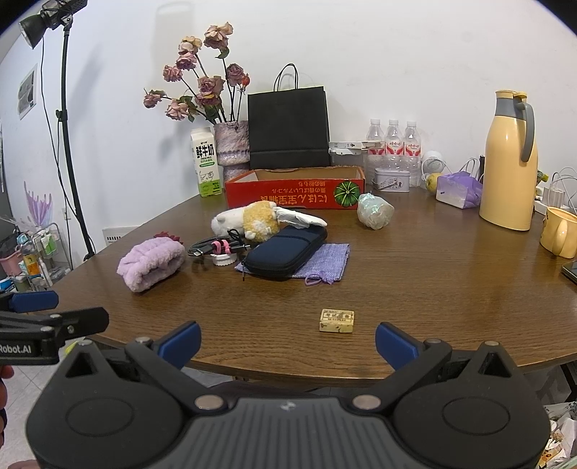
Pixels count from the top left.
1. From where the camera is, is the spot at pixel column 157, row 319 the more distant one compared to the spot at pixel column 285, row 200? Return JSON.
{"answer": false}
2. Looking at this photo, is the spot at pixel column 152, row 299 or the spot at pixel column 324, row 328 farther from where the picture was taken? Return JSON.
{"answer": "spot at pixel column 152, row 299"}
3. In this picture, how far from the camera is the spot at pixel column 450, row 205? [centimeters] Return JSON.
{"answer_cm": 59.7}
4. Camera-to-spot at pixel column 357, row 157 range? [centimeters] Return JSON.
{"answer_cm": 74.4}
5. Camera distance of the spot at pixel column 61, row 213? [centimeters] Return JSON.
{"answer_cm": 126.5}
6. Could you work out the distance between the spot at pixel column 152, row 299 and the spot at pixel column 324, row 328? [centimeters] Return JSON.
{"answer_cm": 21.8}
